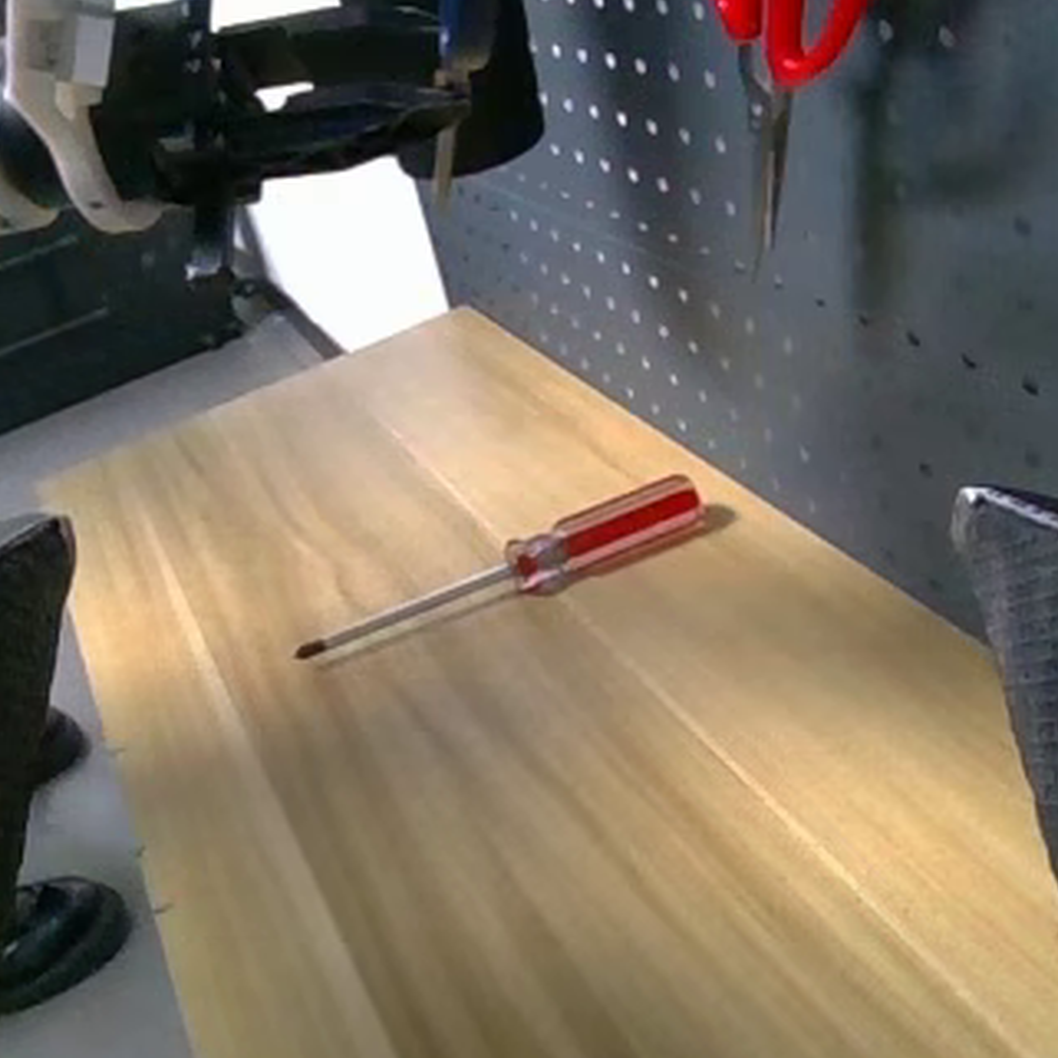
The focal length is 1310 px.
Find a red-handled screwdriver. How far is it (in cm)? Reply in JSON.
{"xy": [657, 515], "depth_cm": 55.5}
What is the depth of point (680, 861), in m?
0.395
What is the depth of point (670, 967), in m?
0.362
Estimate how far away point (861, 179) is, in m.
0.414
